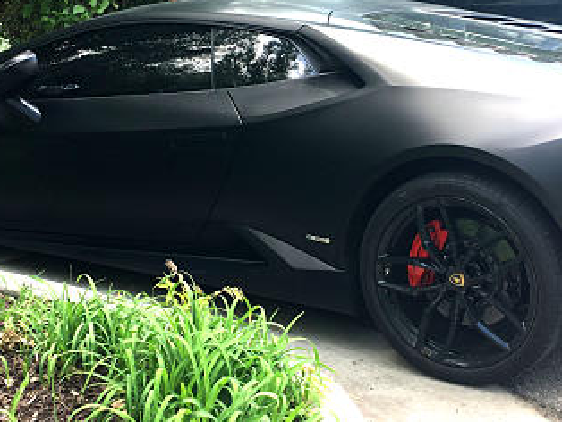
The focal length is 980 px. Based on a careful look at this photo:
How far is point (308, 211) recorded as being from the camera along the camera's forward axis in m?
3.83

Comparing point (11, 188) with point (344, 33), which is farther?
point (11, 188)

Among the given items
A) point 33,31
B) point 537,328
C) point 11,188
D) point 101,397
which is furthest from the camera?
point 33,31

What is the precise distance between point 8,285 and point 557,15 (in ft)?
14.4

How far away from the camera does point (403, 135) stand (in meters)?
3.55

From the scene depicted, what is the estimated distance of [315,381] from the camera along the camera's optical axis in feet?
9.75

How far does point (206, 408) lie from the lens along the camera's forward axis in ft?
8.66

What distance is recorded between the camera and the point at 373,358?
3874mm

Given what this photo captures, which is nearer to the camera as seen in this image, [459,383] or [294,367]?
[294,367]

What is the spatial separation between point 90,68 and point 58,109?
242 millimetres

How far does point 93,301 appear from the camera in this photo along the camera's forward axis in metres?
3.17

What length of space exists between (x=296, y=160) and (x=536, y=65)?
0.98 meters

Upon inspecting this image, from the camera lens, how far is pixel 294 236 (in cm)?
388

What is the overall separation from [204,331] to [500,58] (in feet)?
5.33

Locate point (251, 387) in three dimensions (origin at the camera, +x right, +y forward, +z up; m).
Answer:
(-0.08, 2.71, -0.48)

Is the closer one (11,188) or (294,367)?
(294,367)

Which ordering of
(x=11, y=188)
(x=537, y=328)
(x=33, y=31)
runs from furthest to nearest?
(x=33, y=31) → (x=11, y=188) → (x=537, y=328)

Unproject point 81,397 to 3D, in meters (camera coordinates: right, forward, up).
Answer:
(-0.57, 2.86, -0.53)

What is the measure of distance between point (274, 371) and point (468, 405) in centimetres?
93

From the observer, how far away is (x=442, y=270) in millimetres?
3535

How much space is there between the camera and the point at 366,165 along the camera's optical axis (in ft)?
12.0

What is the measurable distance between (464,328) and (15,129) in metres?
2.32

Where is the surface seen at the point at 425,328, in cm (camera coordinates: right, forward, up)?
(53, 363, -43)
